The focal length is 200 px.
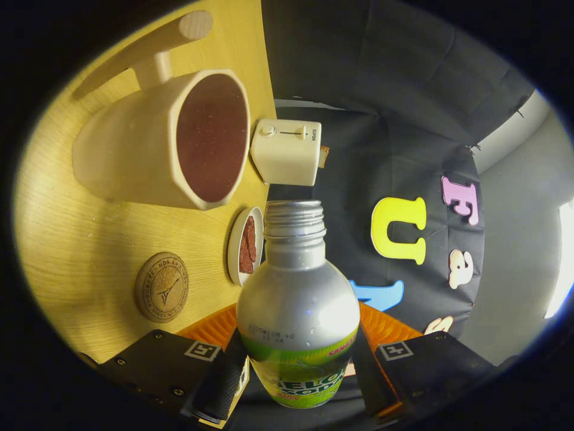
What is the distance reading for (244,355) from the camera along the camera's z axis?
81 mm

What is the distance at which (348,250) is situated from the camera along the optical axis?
0.72 m

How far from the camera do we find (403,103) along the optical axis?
704mm

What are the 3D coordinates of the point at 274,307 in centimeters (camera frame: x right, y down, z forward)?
(-0.6, 4.6, 7.6)

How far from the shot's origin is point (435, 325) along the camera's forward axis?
611 millimetres

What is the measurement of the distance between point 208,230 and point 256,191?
0.28m

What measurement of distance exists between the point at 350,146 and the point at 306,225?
874mm

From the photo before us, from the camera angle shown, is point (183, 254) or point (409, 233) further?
point (409, 233)

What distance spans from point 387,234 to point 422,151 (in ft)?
1.94

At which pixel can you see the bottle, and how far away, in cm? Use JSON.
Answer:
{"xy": [298, 310], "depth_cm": 7.4}

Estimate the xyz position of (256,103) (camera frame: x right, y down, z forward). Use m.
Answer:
(-0.074, -0.298, 0.384)

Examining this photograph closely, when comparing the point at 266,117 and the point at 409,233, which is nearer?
the point at 266,117

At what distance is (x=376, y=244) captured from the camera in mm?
722

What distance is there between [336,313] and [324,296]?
12 mm

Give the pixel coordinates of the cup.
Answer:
[166, 143]

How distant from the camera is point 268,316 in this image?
0.247 feet

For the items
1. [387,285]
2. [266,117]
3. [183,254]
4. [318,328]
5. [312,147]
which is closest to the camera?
[318,328]

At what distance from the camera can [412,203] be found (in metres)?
0.76

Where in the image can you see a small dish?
(244, 245)

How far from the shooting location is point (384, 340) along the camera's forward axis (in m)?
0.07

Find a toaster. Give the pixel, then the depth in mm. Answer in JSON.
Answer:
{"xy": [287, 151], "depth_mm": 386}
